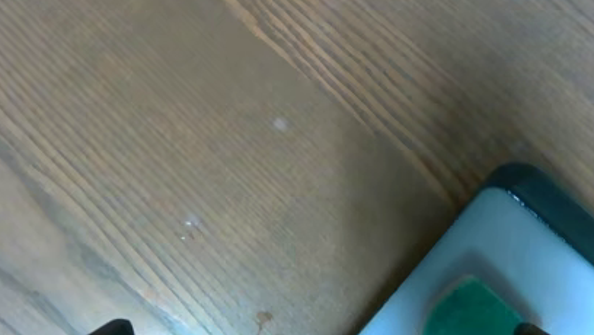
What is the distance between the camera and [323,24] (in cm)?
36.8

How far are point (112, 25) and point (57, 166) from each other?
4.45 inches

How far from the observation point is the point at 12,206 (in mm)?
325

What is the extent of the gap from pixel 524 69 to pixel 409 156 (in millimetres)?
121

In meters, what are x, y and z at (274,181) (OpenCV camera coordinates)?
(-0.015, 0.010, 0.333)

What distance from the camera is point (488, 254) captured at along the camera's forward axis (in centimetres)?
31.8

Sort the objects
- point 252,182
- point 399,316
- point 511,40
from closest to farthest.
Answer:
point 399,316 < point 252,182 < point 511,40

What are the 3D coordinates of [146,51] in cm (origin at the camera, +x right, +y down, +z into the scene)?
(-11.1, -8.5, 35.8)

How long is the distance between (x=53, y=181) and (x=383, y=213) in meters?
0.228

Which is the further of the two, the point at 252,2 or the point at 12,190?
the point at 252,2

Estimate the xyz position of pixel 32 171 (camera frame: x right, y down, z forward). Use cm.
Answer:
(-18.0, 0.3, 33.2)

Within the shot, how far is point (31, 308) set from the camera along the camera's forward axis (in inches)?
12.13

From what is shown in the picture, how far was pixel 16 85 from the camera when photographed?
1.143 feet

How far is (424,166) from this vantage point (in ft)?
1.111

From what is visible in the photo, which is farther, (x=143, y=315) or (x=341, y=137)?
(x=341, y=137)

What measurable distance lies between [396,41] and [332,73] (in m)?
0.058

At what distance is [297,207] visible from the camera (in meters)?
0.329

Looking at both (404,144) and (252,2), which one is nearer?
(404,144)

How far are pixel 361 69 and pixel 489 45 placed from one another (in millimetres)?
105

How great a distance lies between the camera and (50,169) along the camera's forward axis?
1.090 ft

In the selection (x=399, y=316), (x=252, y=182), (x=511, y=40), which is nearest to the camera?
(x=399, y=316)

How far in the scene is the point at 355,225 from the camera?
326mm

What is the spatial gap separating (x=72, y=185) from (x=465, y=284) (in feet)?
0.881
